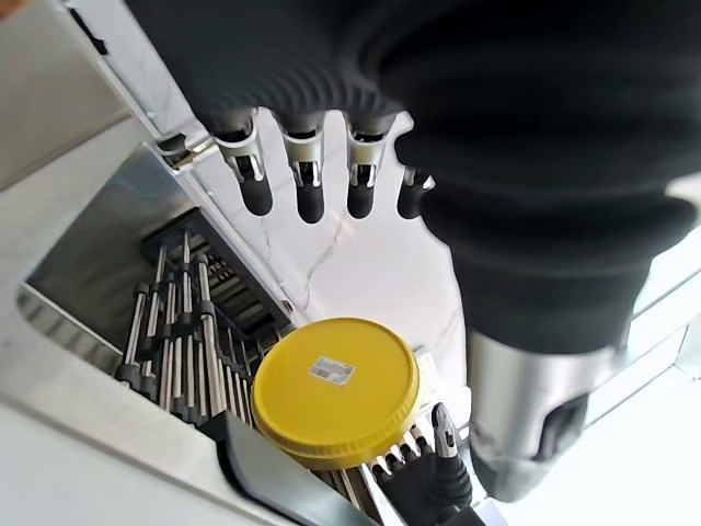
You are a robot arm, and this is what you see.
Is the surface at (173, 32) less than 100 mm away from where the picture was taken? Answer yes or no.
yes
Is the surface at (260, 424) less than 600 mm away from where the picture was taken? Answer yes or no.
yes
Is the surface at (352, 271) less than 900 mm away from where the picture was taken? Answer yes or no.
yes
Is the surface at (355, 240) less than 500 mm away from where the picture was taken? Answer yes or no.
no
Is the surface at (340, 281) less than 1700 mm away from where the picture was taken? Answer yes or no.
yes
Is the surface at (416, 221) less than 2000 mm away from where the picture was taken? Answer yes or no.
yes
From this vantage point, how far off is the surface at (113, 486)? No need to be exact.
98 mm
